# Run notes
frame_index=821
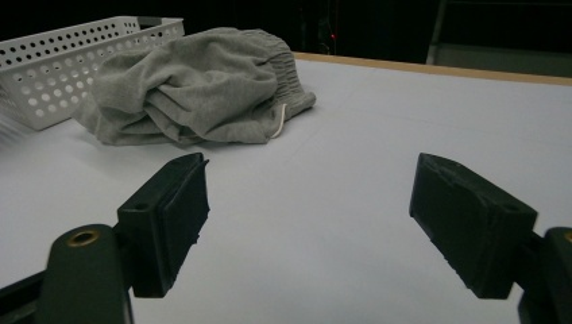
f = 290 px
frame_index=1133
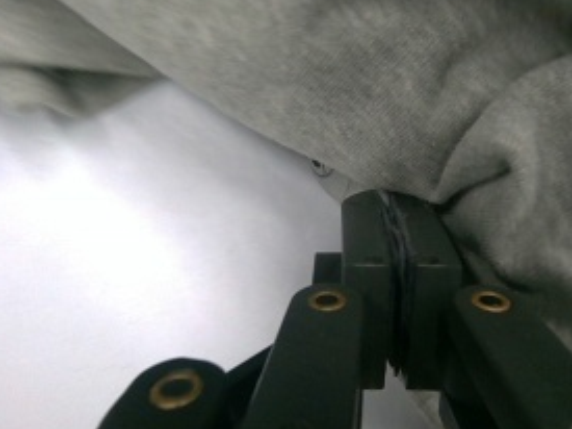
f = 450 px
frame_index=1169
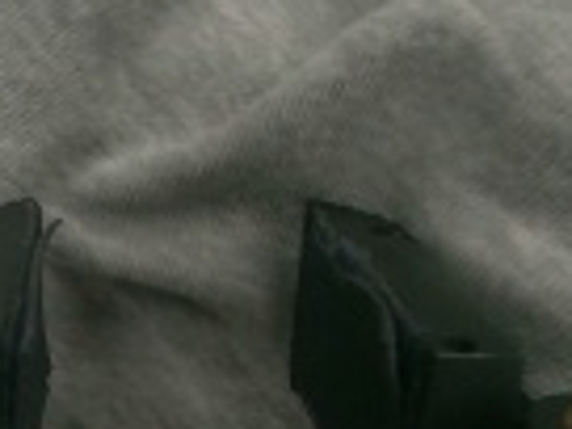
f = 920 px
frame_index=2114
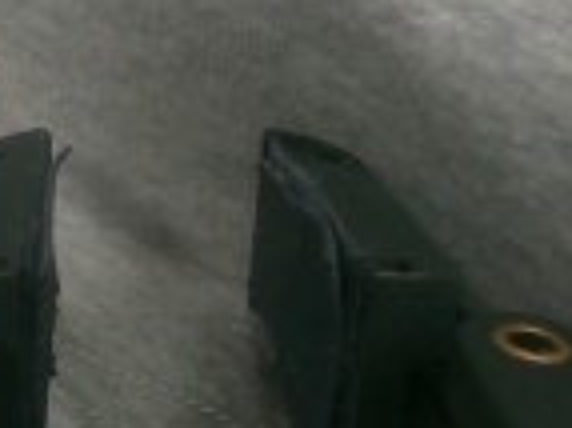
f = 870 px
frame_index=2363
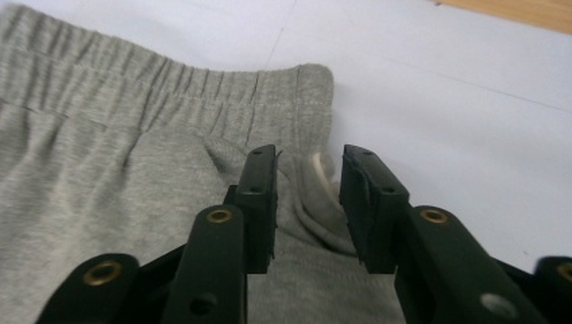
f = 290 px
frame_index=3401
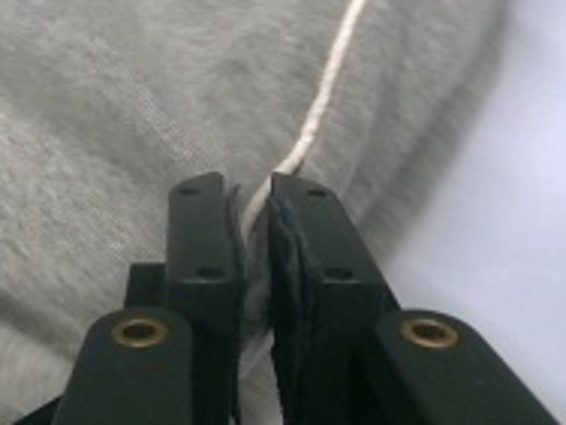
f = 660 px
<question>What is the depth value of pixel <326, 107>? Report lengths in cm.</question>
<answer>13 cm</answer>
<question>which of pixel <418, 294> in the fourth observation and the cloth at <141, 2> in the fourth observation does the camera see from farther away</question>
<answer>the cloth at <141, 2> in the fourth observation</answer>
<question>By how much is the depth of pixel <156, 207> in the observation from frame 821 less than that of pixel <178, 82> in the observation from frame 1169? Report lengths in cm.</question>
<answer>5 cm</answer>
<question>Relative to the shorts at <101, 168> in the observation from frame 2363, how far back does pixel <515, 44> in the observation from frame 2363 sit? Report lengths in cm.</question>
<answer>4 cm</answer>
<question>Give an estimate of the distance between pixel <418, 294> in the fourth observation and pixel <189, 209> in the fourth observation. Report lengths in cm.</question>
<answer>4 cm</answer>
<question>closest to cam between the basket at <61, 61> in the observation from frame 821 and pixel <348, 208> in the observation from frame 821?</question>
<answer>pixel <348, 208> in the observation from frame 821</answer>
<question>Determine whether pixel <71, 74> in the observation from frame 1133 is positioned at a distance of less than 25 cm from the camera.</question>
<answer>yep</answer>
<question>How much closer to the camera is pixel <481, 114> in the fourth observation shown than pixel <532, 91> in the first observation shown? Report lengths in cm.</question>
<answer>25 cm</answer>
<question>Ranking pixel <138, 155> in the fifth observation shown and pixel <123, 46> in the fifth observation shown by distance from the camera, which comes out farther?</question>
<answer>pixel <123, 46> in the fifth observation shown</answer>
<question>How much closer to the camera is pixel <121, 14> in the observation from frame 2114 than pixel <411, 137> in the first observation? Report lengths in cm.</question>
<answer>19 cm</answer>
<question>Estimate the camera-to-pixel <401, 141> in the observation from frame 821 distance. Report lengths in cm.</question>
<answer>30 cm</answer>
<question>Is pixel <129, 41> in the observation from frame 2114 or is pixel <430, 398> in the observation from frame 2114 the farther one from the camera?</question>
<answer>pixel <129, 41> in the observation from frame 2114</answer>
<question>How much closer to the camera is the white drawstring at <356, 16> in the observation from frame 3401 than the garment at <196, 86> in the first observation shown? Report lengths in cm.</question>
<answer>13 cm</answer>
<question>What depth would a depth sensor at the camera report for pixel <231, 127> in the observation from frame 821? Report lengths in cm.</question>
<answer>30 cm</answer>
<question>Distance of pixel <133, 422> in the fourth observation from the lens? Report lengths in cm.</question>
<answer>10 cm</answer>
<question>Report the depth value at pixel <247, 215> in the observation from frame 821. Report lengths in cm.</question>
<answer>23 cm</answer>
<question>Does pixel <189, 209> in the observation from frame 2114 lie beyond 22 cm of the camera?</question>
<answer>nope</answer>
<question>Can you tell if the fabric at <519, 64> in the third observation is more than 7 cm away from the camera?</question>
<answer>yep</answer>
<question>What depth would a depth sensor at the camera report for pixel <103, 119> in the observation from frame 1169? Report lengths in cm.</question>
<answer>11 cm</answer>
